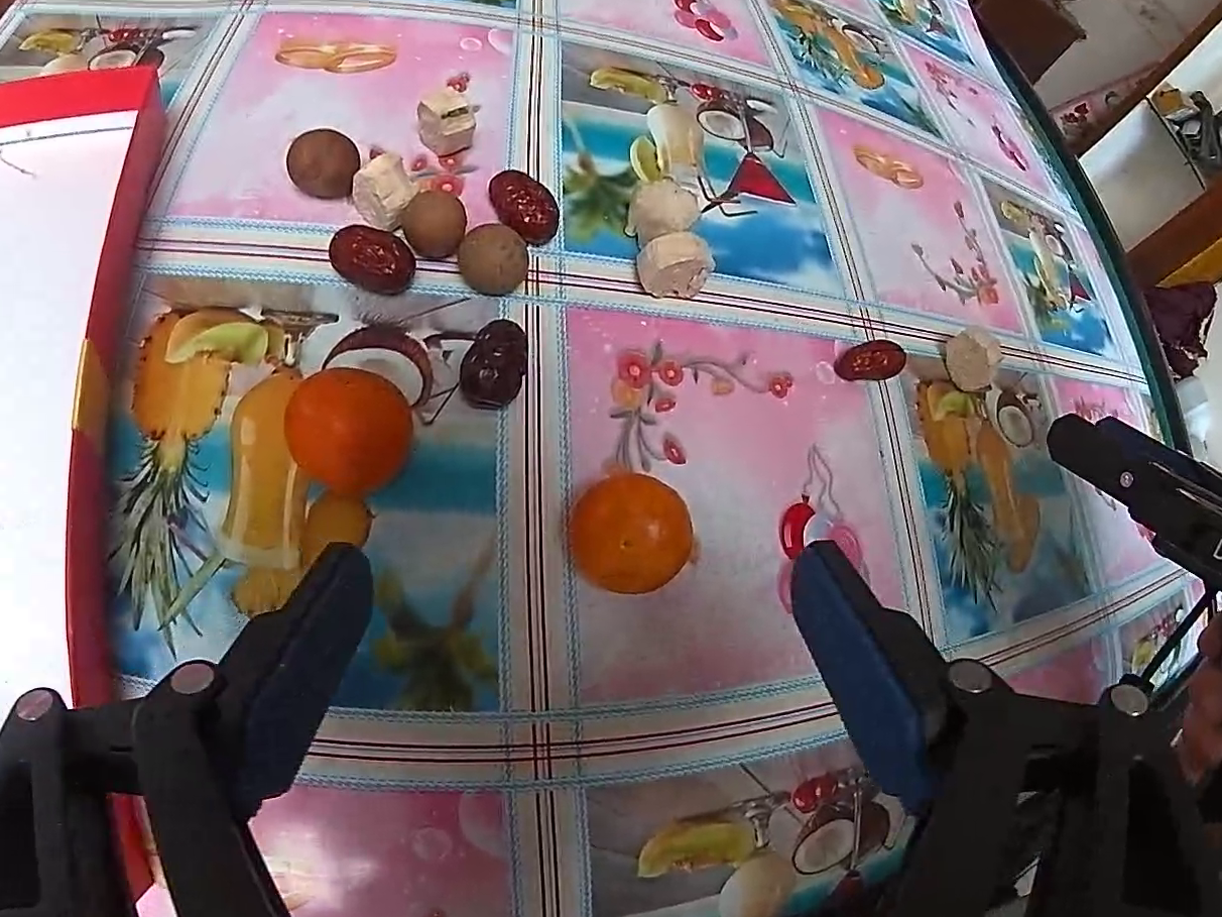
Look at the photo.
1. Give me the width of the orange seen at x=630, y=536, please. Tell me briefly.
Something like 3.3 centimeters.
